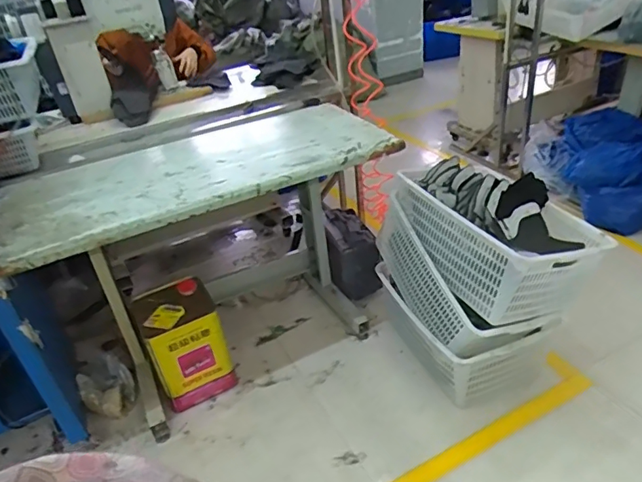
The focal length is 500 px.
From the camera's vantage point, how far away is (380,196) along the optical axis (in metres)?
2.237

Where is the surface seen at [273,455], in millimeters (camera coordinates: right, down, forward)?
(-134, 606, 1421)

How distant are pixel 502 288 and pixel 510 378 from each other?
0.393 metres

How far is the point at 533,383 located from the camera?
1545 millimetres

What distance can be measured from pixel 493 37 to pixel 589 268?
174.1 centimetres

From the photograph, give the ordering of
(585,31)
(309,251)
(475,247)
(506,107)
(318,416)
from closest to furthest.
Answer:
1. (475,247)
2. (318,416)
3. (309,251)
4. (585,31)
5. (506,107)

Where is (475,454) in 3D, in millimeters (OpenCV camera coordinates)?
(426, 589, 1391)

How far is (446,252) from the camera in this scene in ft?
4.669

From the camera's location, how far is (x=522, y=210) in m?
1.471

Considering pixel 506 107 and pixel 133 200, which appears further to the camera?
pixel 506 107

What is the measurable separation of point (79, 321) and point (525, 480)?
168.7 centimetres

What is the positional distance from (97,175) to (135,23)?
89.8cm

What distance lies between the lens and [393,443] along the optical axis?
57.50 inches

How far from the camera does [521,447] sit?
140.1cm

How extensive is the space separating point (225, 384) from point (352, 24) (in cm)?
140.4

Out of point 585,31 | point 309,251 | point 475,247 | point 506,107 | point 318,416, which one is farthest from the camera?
point 506,107

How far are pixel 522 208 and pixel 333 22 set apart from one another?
1.166 m

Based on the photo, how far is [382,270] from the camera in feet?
5.817

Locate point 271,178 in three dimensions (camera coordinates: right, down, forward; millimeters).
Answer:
(-139, -176, 1417)

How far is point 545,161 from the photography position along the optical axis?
8.072ft

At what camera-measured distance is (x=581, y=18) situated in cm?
222.7

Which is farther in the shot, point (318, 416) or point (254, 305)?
point (254, 305)

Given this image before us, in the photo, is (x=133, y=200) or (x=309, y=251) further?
(x=309, y=251)
